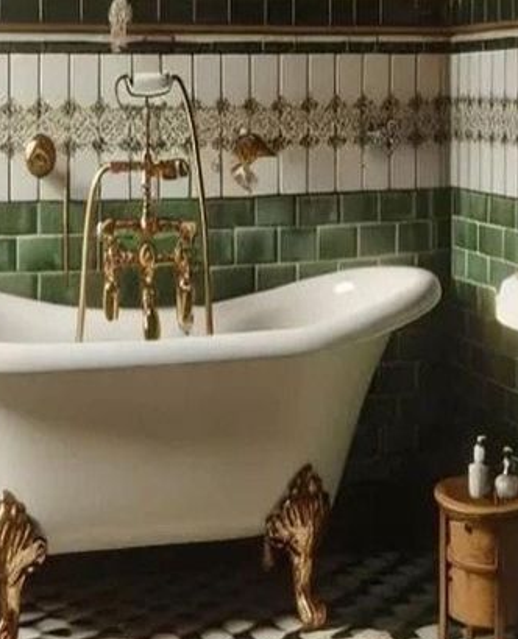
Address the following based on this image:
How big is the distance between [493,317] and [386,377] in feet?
1.53

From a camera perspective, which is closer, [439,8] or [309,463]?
[309,463]

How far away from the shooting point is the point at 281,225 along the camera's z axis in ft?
14.1

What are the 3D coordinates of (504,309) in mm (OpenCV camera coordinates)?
(446, -18, 2678)

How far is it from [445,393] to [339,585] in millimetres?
681

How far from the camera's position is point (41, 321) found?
406 cm

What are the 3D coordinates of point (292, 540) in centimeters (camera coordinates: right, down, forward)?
(8, 55, 371)

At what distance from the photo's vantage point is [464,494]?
354 cm

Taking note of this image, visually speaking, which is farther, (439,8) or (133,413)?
(439,8)

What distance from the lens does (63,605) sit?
13.2ft

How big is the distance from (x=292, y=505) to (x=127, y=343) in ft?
2.14

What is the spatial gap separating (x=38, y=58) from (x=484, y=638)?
1.94 m

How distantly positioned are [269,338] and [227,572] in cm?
104

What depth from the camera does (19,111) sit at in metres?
4.10

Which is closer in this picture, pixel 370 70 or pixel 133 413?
pixel 133 413

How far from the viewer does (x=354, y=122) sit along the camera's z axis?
4.32 m

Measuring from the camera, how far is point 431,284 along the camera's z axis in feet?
12.1

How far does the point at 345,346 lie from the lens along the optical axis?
3504 mm

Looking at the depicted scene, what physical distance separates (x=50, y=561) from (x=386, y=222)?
1357 mm

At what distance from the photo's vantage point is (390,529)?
14.6ft

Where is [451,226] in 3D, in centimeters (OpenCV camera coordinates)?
(58, -28, 443)
